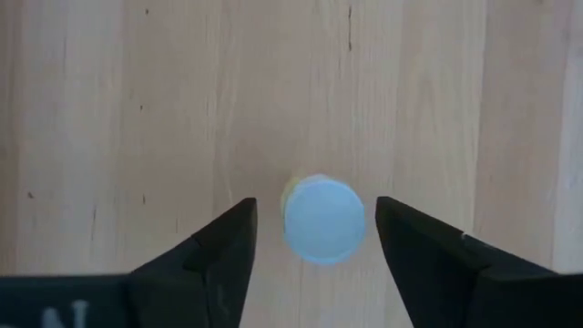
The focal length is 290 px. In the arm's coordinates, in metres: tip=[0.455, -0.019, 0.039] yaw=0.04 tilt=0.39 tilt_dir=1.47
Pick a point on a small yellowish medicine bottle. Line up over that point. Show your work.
Small yellowish medicine bottle: pixel (324, 219)
Going straight down, the gripper lands at: (318, 212)
Offset right in the picture ≈ -0.001 m
Offset up in the picture ≈ 0.001 m
Picture right, in the arm's axes = (cos(yaw), sin(yaw)) = (cos(0.04), sin(0.04)) = (0.999, 0.040)
Picture up, in the arm's axes = (-sin(yaw), cos(yaw)) = (-0.040, 0.999)
Move = offset right × picture right + offset up × picture up = -0.001 × (0.999, 0.040) + 0.001 × (-0.040, 0.999) = (-0.001, 0.001) m
Target = tip + move = (0.455, -0.019) + (-0.001, 0.001) = (0.454, -0.018) m
Length of the move = √((-0.001)² + 0.001²) = 0.001 m
Lined up before moving (within 0.02 m)? 0.001 < 0.02, so yes
